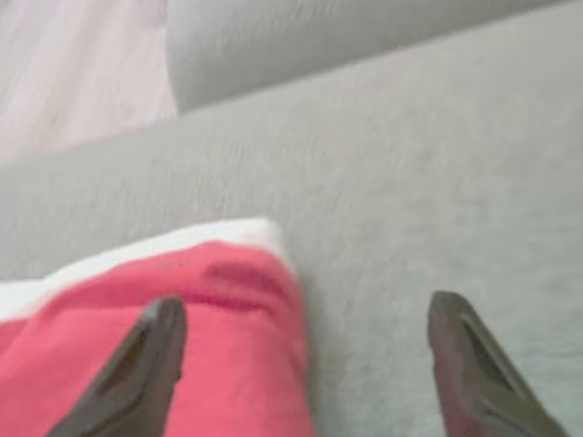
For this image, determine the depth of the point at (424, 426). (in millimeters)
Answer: 163 millimeters.
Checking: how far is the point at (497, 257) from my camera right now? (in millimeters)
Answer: 188 millimeters.
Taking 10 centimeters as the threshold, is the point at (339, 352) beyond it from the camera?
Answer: Yes.
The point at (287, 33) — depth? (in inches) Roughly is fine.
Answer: 17 inches.
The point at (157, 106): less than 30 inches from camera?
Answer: No.
